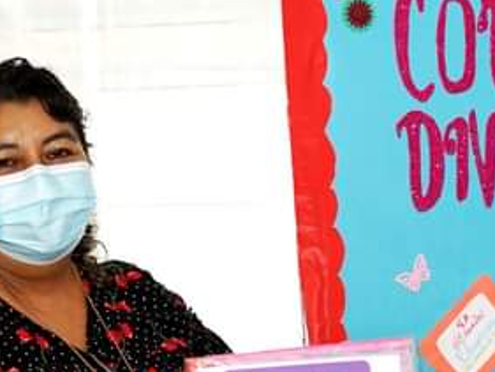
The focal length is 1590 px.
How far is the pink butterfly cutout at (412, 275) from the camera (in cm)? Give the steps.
Opposite edges: (425, 255), (397, 284)
Actual size ≈ 6.4 cm
Size in pixels = √((425 − 397)² + (284 − 255)²) = 40 px
Distance = focal length × actual size ÷ size in pixels = 1590 × 6.4 ÷ 40 = 254.4 cm
